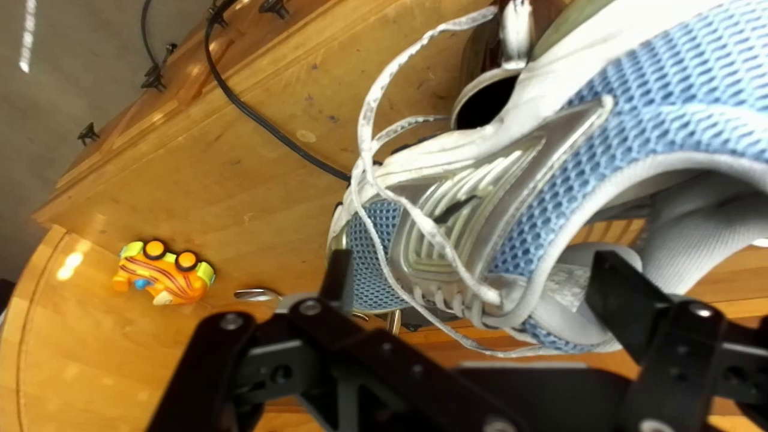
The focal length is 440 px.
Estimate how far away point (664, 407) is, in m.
0.07
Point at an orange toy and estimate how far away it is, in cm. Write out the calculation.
Location: (162, 275)
Edges: (153, 303), (172, 252)
Apparent span = √((172 - 153)² + (303 - 252)²) = 54 px
True span ≈ 7.6 cm
Distance from the camera = focal length × true span / apparent span = 440 × 7.6 / 54 = 61.9 cm
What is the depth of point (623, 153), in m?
0.14
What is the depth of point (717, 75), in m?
0.13
